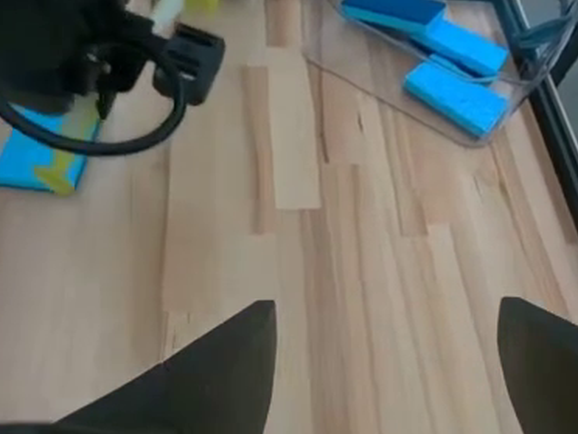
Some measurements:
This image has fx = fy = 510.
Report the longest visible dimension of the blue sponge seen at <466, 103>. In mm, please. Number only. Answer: 105
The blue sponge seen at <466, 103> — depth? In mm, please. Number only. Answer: 528
